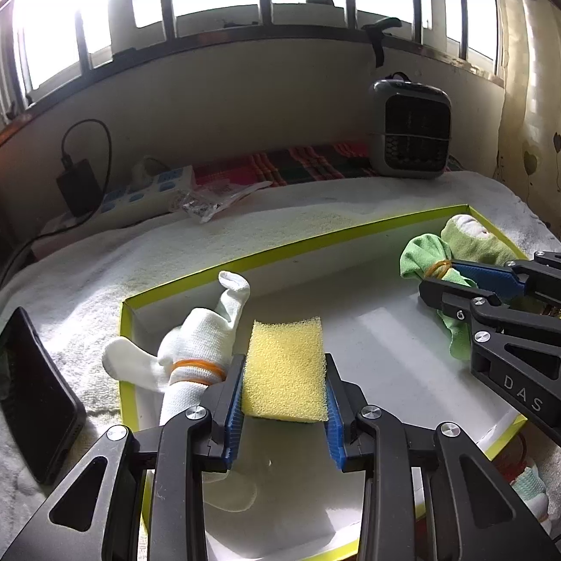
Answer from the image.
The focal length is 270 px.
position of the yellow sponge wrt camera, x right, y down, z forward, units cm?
0.2, 3.1, 10.3
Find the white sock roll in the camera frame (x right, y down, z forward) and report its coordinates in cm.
-3.8, 2.3, 11.4
